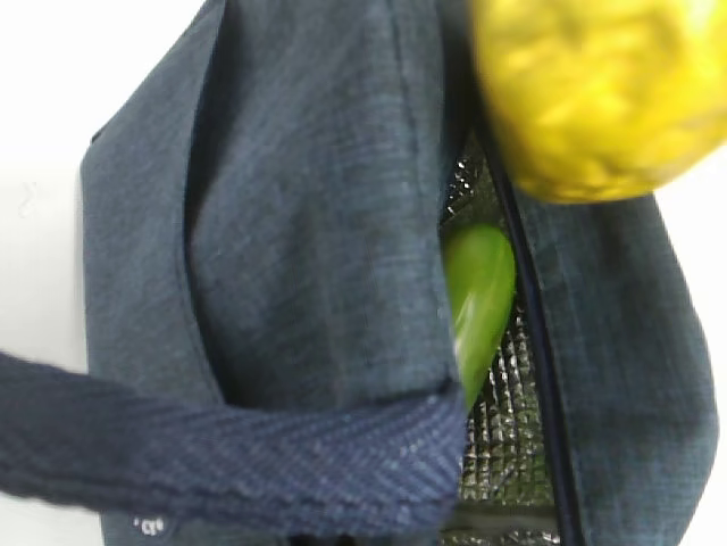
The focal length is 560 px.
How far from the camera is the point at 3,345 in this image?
0.227 m

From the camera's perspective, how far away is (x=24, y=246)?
23.9 cm

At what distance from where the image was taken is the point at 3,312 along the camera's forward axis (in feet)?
0.754

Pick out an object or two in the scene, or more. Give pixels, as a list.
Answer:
- dark green cucumber [477,297]

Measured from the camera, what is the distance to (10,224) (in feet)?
0.786

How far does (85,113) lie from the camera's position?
0.872ft

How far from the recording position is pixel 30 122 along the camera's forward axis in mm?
255

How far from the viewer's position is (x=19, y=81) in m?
0.258
